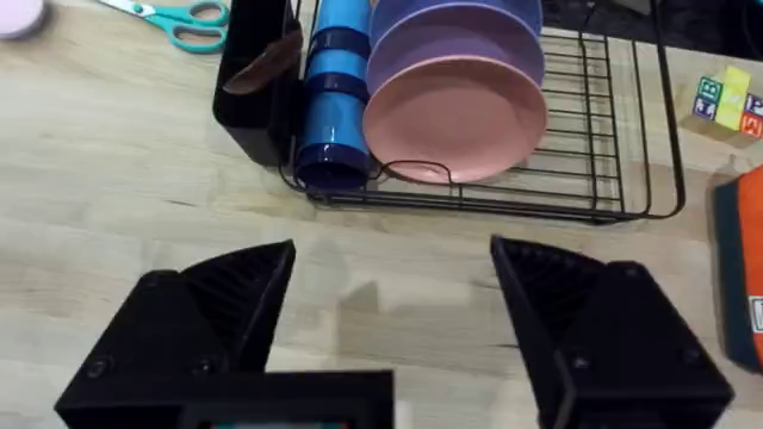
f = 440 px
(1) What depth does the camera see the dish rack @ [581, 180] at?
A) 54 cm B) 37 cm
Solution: A) 54 cm
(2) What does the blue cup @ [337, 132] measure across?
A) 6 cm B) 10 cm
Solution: A) 6 cm
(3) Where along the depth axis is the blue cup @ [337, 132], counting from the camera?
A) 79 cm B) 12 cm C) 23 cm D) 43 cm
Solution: D) 43 cm
